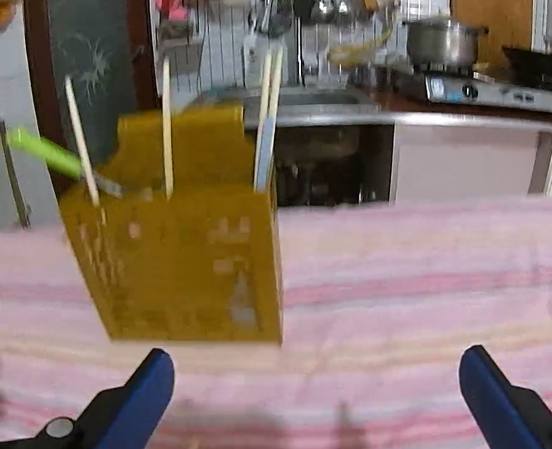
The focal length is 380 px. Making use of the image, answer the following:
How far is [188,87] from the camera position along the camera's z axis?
144.3cm

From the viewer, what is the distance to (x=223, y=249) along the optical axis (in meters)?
0.245

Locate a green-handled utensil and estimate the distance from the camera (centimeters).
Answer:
(43, 152), 26.6 centimeters

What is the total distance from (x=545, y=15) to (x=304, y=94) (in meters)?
1.272

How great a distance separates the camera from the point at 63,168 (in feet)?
0.895

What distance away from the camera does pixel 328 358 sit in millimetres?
262

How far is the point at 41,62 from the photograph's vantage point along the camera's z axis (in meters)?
1.356

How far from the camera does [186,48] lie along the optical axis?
136.5 centimetres

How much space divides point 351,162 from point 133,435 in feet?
3.719

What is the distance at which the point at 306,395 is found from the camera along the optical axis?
0.235 metres

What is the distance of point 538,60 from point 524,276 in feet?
3.783

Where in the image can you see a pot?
(443, 44)

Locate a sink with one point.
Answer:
[314,100]

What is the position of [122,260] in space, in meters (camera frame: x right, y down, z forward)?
(-0.109, 0.025, 0.253)

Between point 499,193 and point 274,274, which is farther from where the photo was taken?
point 499,193

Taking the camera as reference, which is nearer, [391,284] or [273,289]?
[273,289]

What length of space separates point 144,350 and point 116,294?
0.052 meters

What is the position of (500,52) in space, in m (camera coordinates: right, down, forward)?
(0.953, -0.773, 1.322)

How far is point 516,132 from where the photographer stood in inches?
39.94

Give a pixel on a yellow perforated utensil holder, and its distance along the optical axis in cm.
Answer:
[184, 263], 25.1 cm

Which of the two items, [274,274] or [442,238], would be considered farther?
[442,238]
